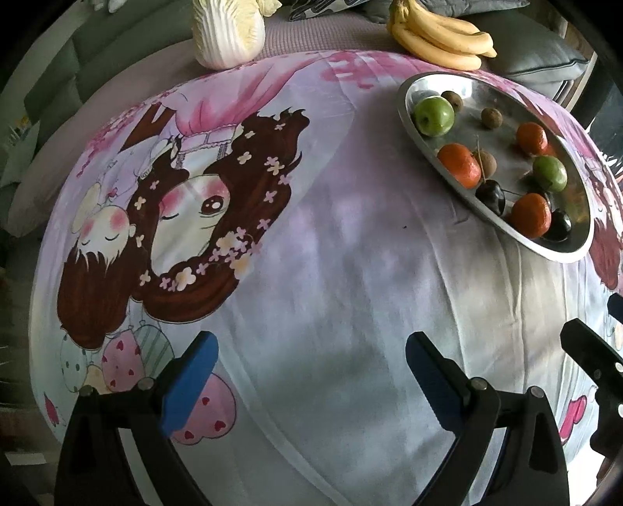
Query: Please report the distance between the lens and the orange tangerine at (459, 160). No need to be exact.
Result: about 0.13 m
